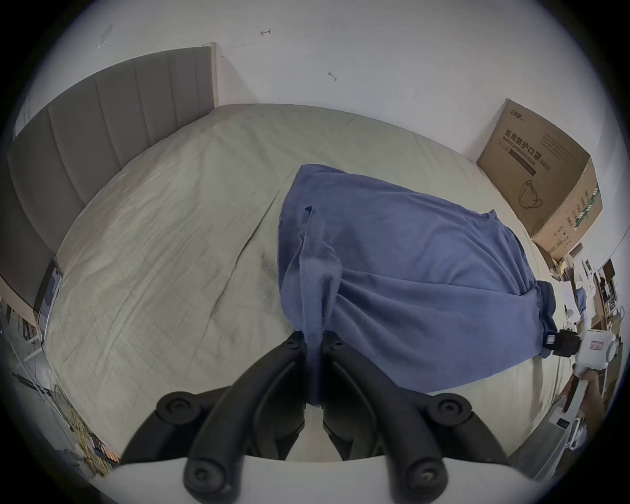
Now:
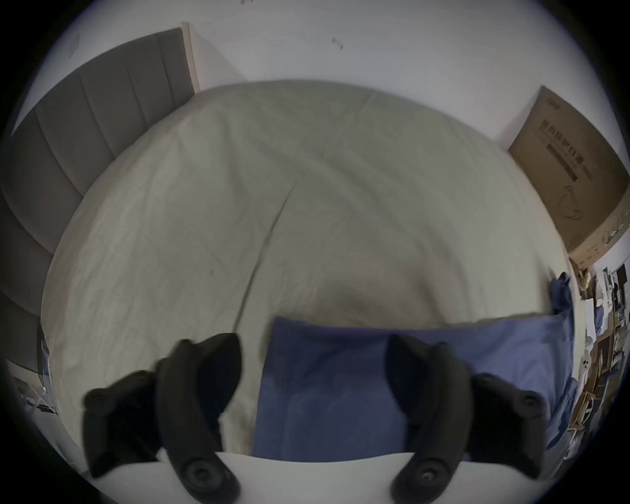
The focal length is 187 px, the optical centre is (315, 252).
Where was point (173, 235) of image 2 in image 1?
[232, 176]
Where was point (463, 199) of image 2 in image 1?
[403, 176]
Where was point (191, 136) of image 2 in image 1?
[228, 135]
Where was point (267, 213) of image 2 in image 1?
[287, 170]
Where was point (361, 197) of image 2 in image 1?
[336, 169]
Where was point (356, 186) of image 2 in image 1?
[334, 165]
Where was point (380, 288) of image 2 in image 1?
[344, 199]
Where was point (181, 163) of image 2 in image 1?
[227, 148]
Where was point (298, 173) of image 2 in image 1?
[302, 157]
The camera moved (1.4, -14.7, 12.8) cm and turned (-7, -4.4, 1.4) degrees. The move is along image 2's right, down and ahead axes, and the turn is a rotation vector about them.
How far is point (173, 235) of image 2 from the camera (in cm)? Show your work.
Match in image 1: (232, 176)
Lens distortion: too large to triangulate
Depth ≈ 15.1 cm
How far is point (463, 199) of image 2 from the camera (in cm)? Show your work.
Match in image 1: (403, 176)
Lens distortion: too large to triangulate
Depth ≈ 20.2 cm
